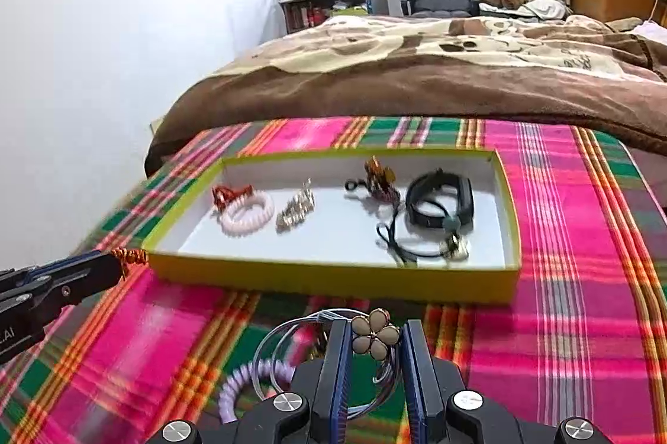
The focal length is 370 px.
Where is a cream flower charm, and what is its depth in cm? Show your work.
Pixel: (377, 335)
Edges: (367, 315), (383, 360)
Size in pixels = sqrt((383 - 367)^2 + (360 - 315)^2) = 48 px
Physical size ≈ 1.6 cm
Distance from the camera = focal length * physical size / size in pixels = 370 * 1.6 / 48 = 12.3 cm
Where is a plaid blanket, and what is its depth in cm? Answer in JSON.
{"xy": [607, 335], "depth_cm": 18.5}
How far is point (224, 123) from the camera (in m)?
0.809
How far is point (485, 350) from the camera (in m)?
0.195
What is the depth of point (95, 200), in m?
1.207
